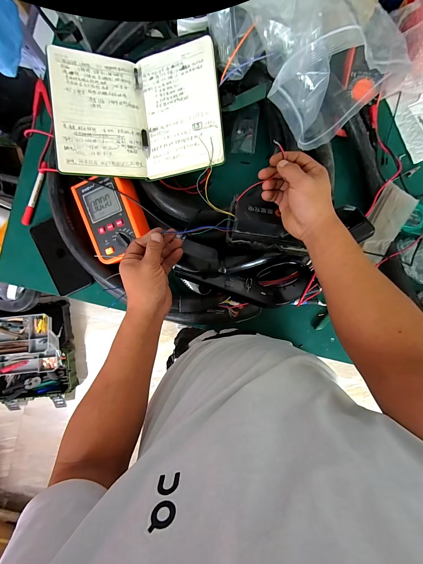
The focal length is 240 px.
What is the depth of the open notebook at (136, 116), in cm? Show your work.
Edge pixels: (51, 107), (220, 107)
Real span ~ 29.2 cm
Span in the image = 220 - 51 = 169 px
Distance from the camera = focal length * real span / span in the image = 240 * 29.2 / 169 = 41.5 cm
